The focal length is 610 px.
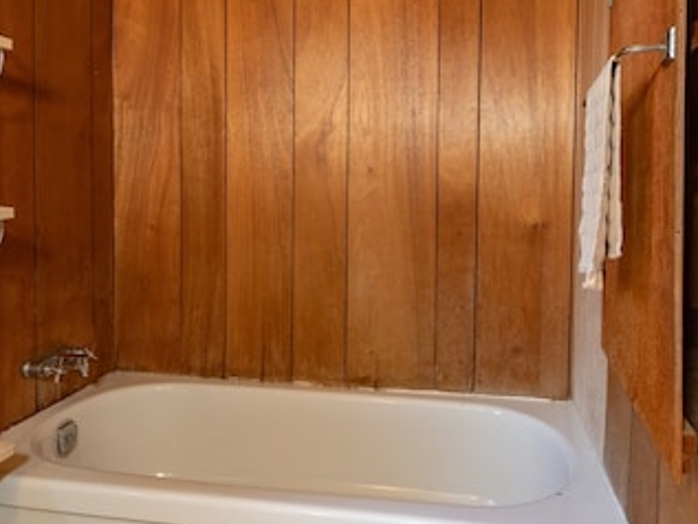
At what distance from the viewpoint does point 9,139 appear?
5.04 ft

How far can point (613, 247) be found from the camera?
921 mm

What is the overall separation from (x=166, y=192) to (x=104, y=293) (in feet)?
1.25

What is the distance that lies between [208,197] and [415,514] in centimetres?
114

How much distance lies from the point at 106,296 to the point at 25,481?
725mm

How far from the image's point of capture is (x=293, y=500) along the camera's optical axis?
1.27 m

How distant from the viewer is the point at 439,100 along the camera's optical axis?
1753 mm

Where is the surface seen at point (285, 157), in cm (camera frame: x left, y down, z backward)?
(20, -33, -186)

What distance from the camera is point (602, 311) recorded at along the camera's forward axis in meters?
1.28

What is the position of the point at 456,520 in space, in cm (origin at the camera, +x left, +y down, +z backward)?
(-20, 47, -120)

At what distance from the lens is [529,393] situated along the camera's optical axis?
1.83 meters

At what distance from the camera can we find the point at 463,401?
1803mm

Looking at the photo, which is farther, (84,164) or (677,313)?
(84,164)

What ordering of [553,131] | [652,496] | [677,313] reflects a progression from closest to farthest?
[677,313] < [652,496] < [553,131]

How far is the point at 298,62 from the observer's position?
5.92 ft

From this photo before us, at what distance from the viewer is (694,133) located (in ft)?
3.06

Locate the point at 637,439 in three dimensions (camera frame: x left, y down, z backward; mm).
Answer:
(-523, 314, -1153)

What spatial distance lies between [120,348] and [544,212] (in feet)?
4.68

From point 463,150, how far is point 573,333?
2.00ft

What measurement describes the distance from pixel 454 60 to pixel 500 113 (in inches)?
8.0

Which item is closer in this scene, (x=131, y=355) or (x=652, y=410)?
(x=652, y=410)

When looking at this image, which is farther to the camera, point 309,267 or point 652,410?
point 309,267

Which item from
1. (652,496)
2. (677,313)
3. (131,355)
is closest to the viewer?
(677,313)
